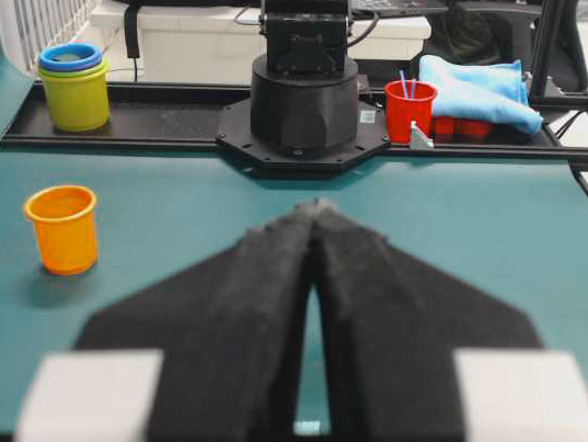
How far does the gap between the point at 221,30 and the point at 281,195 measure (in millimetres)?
566

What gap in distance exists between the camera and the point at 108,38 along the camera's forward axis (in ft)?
4.093

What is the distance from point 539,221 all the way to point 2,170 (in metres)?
0.590

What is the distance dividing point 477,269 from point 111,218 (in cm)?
60.5

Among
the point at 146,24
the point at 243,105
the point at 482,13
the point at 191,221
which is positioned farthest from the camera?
the point at 482,13

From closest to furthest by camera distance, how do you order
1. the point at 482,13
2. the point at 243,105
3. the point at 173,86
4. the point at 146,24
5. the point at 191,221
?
the point at 191,221 < the point at 243,105 < the point at 173,86 < the point at 146,24 < the point at 482,13

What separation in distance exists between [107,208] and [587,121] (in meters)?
0.714

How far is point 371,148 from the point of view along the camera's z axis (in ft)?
2.634

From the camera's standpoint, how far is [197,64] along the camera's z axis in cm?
124.1

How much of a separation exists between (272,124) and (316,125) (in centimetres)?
5.2

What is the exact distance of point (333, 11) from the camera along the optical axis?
718 millimetres

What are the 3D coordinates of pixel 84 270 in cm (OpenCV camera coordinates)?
(-3.5, 0.8, 11.6)

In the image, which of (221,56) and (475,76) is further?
(221,56)

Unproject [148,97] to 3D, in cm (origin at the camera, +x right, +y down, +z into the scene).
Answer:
(-20.4, -17.3, 97.1)

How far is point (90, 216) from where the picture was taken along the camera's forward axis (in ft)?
1.987

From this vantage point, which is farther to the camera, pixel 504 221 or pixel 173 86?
pixel 173 86

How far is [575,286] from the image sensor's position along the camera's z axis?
0.106m

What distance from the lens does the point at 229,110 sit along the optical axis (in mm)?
875

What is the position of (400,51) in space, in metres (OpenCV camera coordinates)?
(0.191, -0.305, 1.241)

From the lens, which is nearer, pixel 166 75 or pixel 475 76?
pixel 475 76

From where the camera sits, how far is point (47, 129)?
884mm

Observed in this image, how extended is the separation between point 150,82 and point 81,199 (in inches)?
15.68

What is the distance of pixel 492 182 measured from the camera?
0.789 metres
